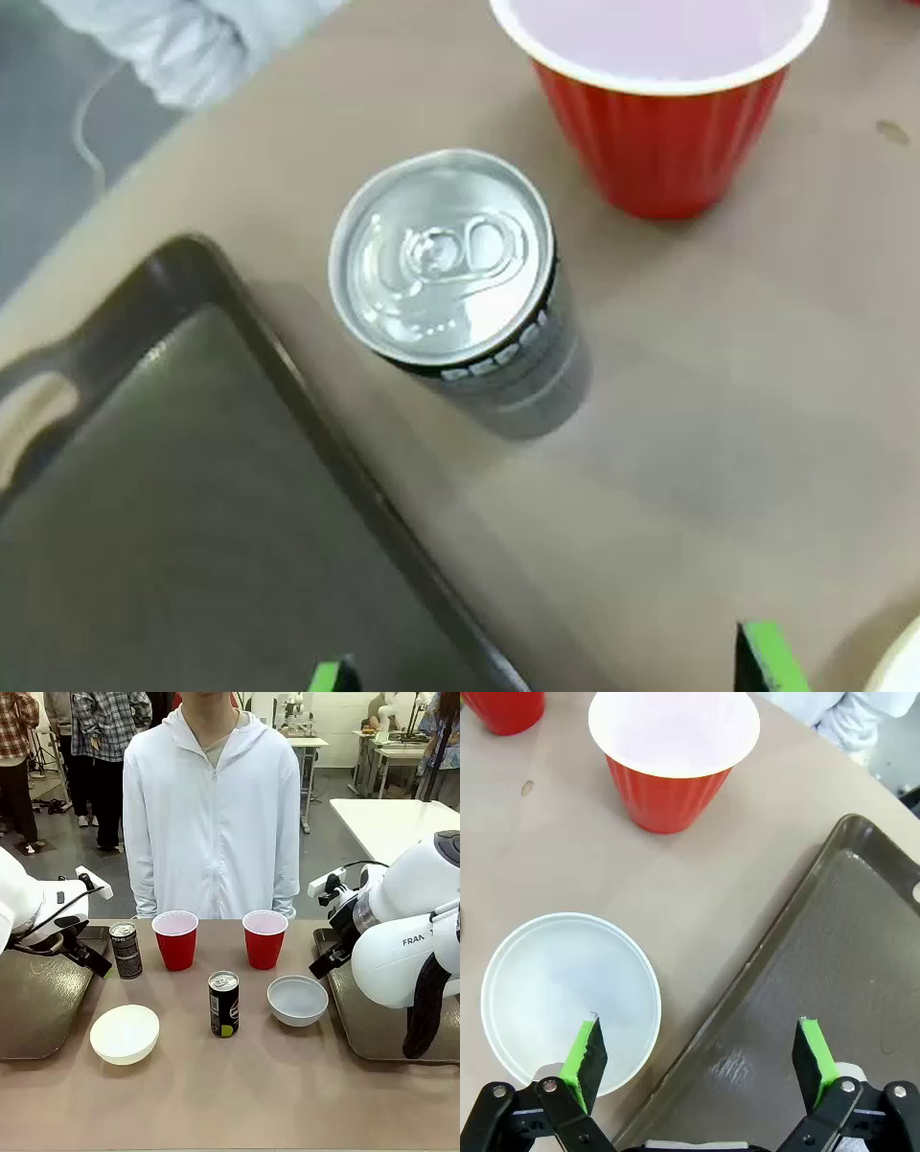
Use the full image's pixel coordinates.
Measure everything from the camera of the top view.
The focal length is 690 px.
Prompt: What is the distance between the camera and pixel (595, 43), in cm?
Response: 17.0

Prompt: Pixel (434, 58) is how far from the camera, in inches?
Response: 12.1

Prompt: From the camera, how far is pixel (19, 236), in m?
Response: 1.636

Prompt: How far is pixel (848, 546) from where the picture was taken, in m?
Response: 0.208

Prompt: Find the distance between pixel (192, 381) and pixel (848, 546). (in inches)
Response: 10.6

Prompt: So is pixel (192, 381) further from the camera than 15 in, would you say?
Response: no

